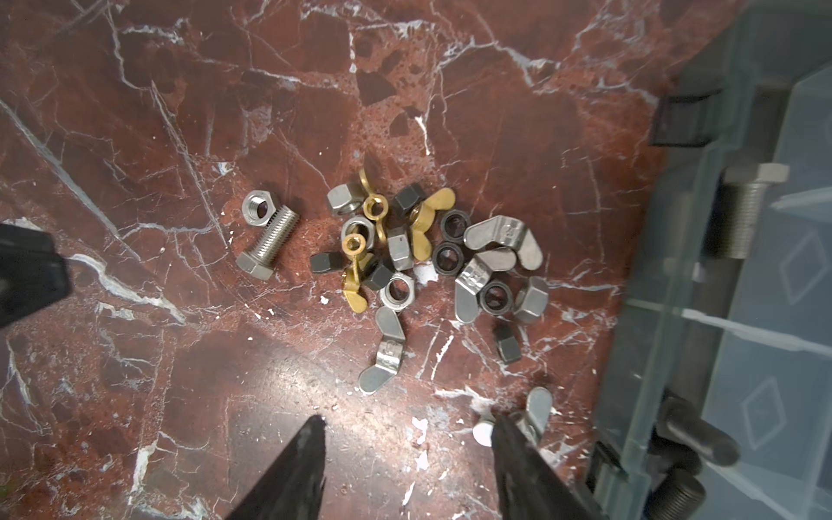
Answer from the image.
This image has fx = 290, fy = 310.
Which side of the silver bolt at (x=255, y=261) do I put my fingers on to slide it farther from the gripper, right or left, in the camera view? Answer: Right.
If the robot exchanged the positions of the silver bolt at (x=255, y=261) and the silver nut at (x=533, y=297), would the silver bolt at (x=255, y=261) appear on the right or left of the silver nut at (x=533, y=297)? Answer: Right.
